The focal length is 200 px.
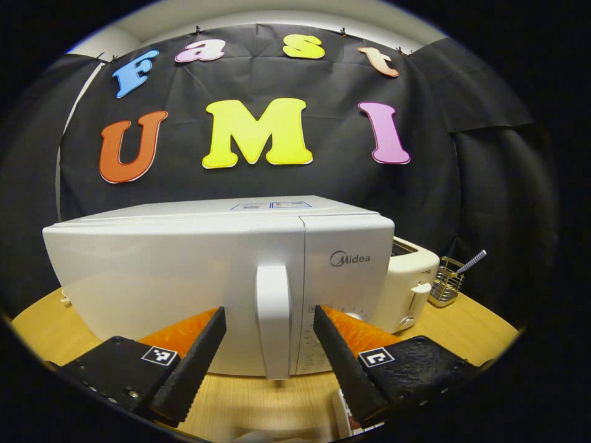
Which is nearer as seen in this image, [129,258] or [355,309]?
[129,258]

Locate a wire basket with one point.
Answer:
(447, 285)

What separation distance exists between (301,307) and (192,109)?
29.02 inches

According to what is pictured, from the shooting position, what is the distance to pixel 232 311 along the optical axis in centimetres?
13.3

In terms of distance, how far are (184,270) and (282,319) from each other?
7.9 centimetres

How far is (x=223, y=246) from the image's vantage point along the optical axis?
12.3 cm

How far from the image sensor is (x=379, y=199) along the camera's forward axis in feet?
2.071

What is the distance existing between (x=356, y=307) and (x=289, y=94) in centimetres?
74.7

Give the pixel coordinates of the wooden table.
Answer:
[253,405]

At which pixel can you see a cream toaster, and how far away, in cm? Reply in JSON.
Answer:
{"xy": [406, 282], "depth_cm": 22.9}

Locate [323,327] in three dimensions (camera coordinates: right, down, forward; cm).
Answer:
(2.2, 8.4, 11.9)

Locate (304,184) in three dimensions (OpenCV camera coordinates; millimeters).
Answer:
(29, -131, 612)

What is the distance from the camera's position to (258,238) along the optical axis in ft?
0.411

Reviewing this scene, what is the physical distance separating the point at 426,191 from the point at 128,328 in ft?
2.980

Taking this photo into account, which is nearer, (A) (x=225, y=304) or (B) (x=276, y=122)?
(A) (x=225, y=304)

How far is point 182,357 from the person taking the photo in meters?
0.064

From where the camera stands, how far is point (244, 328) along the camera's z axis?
138 mm

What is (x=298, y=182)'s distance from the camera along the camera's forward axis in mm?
609

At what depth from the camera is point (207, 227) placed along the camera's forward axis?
0.398 feet

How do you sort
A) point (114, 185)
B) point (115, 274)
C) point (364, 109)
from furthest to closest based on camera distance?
point (364, 109), point (114, 185), point (115, 274)
